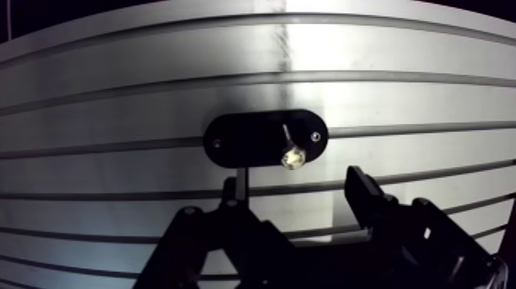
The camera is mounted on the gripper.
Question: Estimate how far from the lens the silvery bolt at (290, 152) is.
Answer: 19.9 centimeters.

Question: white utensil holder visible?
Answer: No.

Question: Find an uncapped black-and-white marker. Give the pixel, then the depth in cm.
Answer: I don't see the uncapped black-and-white marker anywhere in the frame.

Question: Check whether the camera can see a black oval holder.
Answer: Yes.

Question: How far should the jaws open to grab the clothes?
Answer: I don't see any clothes in this image.

